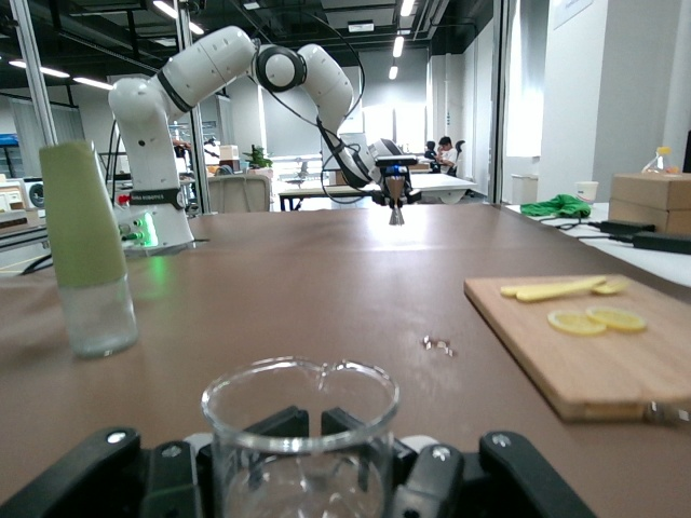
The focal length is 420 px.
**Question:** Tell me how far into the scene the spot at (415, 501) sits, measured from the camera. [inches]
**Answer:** 4.1 in.

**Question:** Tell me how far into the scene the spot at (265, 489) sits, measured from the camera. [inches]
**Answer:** 3.7 in.

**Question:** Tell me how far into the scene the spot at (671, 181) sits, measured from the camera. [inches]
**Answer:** 35.6 in.

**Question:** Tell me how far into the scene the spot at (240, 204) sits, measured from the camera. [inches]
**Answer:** 103.8 in.

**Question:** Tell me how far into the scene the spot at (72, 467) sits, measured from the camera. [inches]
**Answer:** 3.5 in.

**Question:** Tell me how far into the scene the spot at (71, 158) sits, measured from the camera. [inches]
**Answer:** 16.7 in.

